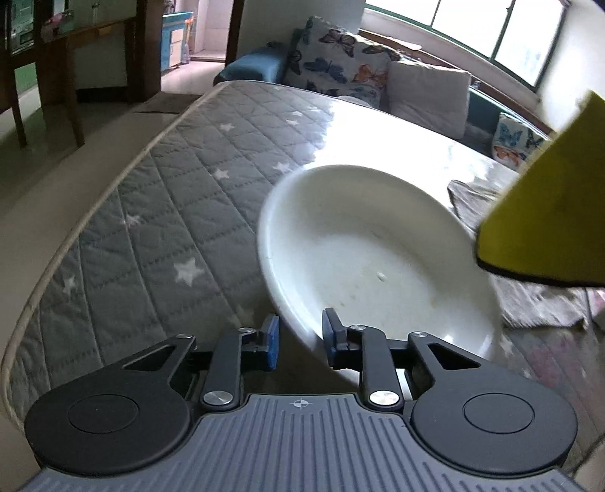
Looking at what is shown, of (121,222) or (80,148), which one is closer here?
(121,222)

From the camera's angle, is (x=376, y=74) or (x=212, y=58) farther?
(x=212, y=58)

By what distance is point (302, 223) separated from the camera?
0.196 m

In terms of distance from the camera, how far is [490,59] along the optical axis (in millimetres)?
1766

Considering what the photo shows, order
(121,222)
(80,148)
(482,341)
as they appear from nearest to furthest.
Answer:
(482,341) → (121,222) → (80,148)

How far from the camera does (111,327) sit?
168 millimetres

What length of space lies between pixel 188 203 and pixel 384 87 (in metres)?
1.636

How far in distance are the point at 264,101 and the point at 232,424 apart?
1.719ft

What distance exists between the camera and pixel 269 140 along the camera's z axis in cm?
37.5

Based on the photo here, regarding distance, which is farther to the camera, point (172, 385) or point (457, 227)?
point (457, 227)

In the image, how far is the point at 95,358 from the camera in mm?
149

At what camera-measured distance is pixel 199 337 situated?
18.2cm

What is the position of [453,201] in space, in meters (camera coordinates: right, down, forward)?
(0.225, -0.071, 0.370)

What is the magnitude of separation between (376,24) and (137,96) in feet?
6.672

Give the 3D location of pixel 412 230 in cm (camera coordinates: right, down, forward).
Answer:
(9.0, -1.6, 21.6)

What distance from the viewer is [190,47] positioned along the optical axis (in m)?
2.709

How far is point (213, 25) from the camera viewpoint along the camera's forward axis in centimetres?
276.0

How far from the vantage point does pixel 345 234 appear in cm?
20.7

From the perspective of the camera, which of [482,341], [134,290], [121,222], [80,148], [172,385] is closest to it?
[172,385]

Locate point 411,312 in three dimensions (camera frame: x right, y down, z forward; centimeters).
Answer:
(7.6, 4.4, 18.2)

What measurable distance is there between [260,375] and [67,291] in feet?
0.568

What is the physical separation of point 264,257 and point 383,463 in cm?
12.3

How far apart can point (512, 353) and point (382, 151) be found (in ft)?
1.144
